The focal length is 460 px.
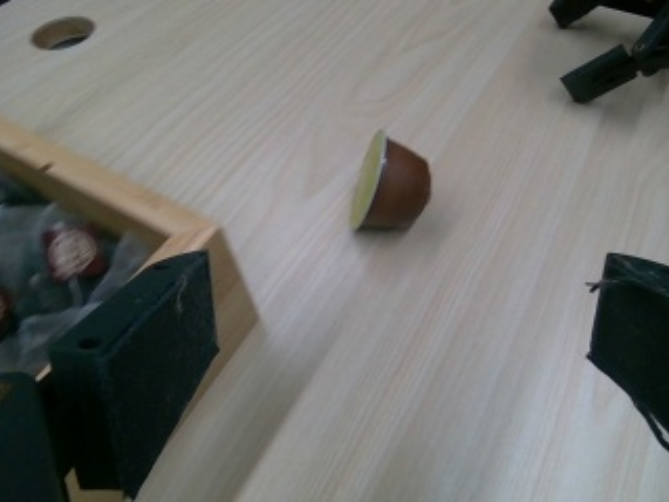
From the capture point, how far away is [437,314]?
0.221m

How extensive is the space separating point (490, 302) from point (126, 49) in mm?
340

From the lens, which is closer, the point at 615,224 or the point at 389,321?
the point at 389,321

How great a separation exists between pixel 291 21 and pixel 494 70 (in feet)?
0.566

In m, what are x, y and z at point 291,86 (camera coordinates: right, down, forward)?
(-0.030, -0.119, 0.331)

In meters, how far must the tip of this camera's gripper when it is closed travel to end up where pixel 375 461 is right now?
0.106

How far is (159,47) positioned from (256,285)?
0.245m

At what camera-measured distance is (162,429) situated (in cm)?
7.6

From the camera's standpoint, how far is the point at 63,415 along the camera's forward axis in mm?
64

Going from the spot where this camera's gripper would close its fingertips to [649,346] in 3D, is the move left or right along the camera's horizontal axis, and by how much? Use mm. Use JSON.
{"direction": "right", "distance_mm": 38}

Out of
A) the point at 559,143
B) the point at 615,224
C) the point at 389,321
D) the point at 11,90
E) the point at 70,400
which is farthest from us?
the point at 11,90

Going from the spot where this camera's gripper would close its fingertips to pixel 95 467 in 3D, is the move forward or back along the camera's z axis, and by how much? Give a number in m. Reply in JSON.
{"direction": "back", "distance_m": 0.047}

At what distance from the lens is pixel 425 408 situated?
195 mm

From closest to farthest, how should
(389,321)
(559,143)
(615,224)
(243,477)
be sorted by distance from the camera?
(243,477), (389,321), (615,224), (559,143)

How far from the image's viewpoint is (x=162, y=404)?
0.076m

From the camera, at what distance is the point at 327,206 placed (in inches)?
10.41

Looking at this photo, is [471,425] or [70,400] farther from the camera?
[471,425]

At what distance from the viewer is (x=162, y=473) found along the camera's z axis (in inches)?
7.38

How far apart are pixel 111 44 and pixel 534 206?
13.65 inches

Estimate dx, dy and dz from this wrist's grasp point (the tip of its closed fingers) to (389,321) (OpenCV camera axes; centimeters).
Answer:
(1.0, 2.7, 10.8)

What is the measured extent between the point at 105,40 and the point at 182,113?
127 mm

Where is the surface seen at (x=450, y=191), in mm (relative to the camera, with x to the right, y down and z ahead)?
(69, -35, 266)

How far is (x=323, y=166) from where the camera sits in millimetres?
283

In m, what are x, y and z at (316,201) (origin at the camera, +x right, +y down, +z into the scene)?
(-0.010, -0.029, 0.267)

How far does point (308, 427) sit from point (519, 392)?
94 mm

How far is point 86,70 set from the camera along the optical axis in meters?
0.358

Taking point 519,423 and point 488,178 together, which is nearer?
point 519,423
